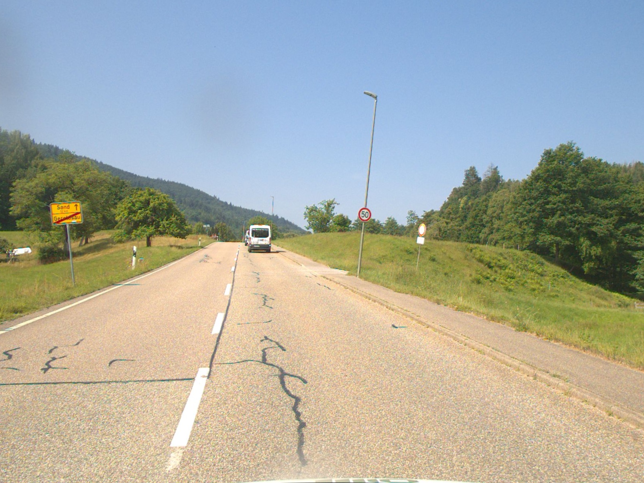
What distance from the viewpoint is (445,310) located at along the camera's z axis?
14.2 metres

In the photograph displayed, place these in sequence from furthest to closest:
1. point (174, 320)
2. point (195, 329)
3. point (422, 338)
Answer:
1. point (174, 320)
2. point (195, 329)
3. point (422, 338)

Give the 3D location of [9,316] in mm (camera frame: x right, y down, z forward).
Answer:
(-6038, 1394, 12678)

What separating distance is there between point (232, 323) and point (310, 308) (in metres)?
3.17

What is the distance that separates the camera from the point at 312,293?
18.8m

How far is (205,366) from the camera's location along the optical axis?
797 centimetres

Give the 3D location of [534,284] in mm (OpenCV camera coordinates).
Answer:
(22438, 4323, 68408)

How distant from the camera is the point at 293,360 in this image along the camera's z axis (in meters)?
8.42

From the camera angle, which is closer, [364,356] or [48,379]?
[48,379]

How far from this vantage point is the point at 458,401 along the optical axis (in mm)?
6311

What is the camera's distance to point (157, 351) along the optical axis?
9043 millimetres

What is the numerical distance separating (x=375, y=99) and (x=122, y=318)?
60.0 feet

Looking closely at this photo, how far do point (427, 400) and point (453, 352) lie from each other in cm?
296

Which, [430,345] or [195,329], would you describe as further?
[195,329]

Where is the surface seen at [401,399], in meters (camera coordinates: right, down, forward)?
(0.78, 1.47, 6.33)

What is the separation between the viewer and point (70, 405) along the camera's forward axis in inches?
244

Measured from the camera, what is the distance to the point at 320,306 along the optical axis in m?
15.1

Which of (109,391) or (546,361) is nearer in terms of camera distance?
(109,391)

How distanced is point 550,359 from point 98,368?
562 cm

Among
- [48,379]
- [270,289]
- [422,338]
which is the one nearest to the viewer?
[48,379]

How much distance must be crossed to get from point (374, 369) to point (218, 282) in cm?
1544

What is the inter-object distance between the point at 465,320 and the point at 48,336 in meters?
7.38

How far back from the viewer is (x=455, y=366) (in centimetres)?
799
